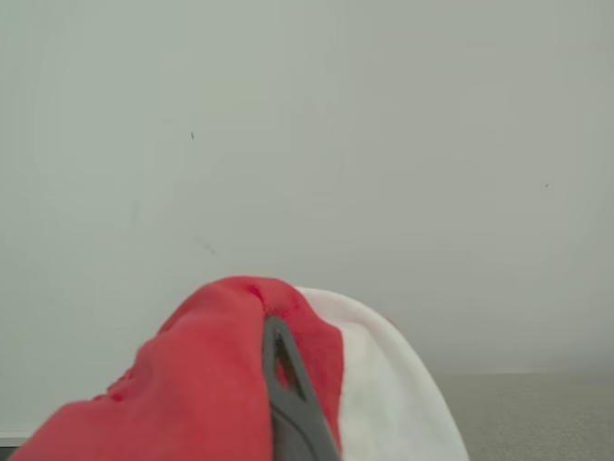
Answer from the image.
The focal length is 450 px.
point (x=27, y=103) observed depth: 595 mm
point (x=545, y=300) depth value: 757 mm
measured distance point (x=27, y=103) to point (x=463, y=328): 738 mm
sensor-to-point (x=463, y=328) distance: 757 mm
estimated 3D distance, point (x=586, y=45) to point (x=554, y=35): 48 mm
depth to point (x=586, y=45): 658 mm
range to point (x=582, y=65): 665 mm
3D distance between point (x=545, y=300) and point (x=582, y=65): 346 mm
